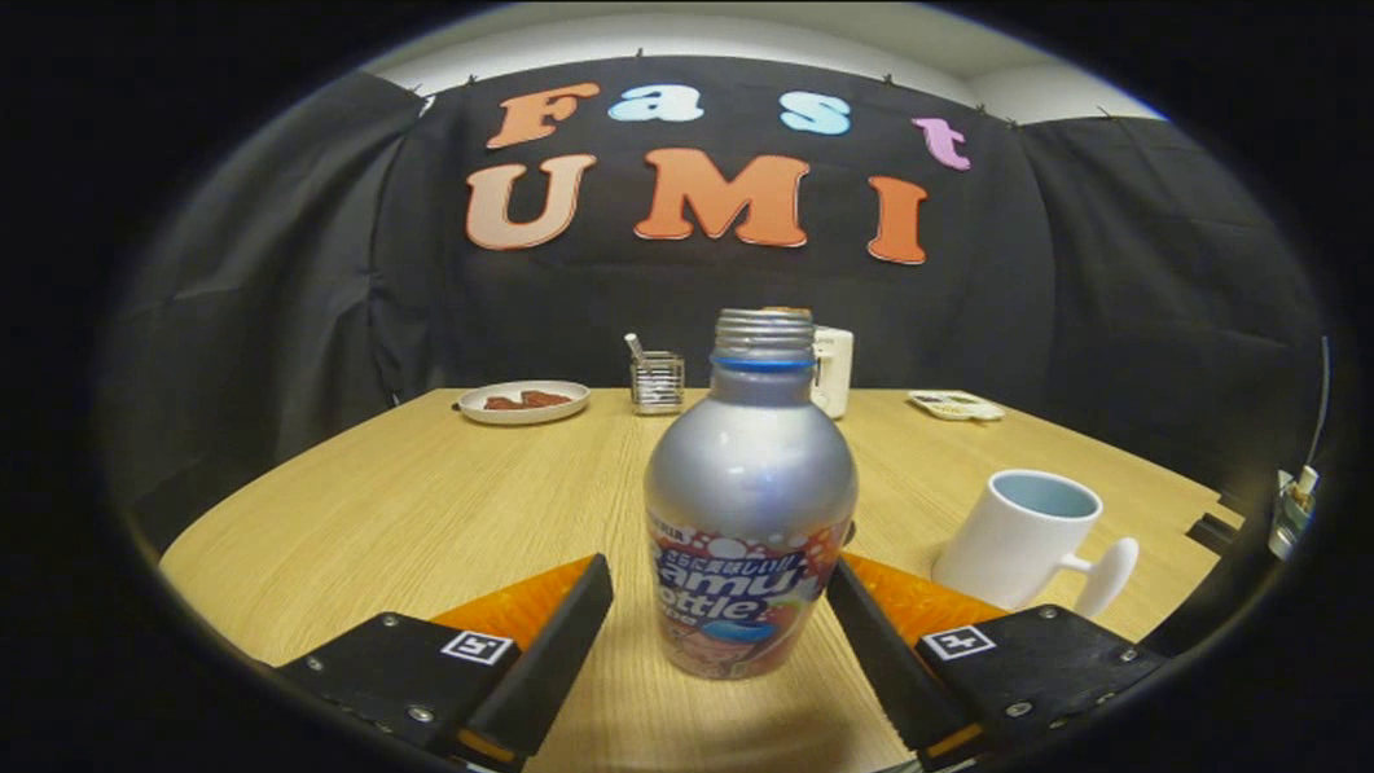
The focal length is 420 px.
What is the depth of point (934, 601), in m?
0.093
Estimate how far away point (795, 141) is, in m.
0.601
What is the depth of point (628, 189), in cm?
64.3
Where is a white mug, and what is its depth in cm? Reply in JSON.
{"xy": [1022, 537], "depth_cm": 13.5}
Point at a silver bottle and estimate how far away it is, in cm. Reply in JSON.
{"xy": [750, 503], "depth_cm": 9.8}
